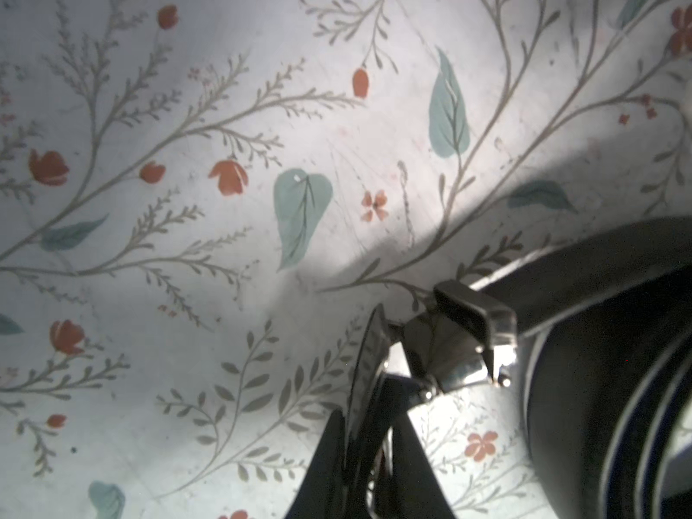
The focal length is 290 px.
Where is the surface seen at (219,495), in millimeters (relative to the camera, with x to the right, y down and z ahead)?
(-49, 87, 118)

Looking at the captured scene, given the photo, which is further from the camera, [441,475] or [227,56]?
[441,475]

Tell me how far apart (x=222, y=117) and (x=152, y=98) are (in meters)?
0.02

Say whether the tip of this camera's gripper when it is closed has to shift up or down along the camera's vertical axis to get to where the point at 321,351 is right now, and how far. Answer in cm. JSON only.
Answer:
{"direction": "up", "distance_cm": 1.8}

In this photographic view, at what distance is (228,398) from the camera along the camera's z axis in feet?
0.37

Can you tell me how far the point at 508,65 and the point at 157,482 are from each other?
19.2cm

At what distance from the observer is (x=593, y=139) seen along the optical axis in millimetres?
99

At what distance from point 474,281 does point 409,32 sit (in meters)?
0.08

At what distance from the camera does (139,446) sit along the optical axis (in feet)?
0.38

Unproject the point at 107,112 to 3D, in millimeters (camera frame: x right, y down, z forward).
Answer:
(-74, -43, 97)

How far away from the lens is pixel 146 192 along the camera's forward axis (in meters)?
0.10

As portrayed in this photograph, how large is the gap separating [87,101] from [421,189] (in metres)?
0.11

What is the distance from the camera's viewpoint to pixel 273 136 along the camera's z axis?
9.9cm

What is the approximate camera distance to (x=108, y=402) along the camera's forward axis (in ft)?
0.37

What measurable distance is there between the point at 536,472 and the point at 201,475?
13.6 cm

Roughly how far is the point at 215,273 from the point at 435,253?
78mm

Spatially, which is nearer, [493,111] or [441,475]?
[493,111]

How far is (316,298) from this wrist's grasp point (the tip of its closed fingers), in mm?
43

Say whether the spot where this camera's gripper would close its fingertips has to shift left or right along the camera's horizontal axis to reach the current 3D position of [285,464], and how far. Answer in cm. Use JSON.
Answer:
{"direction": "left", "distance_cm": 3.1}

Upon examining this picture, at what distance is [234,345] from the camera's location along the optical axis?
0.358 ft

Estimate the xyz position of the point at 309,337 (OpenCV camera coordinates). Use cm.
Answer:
(-1.3, 2.7, 10.9)

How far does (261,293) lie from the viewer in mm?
106

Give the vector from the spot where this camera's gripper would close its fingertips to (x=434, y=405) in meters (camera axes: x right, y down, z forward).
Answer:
(0.028, 0.004, 0.019)

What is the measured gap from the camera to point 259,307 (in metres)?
0.11
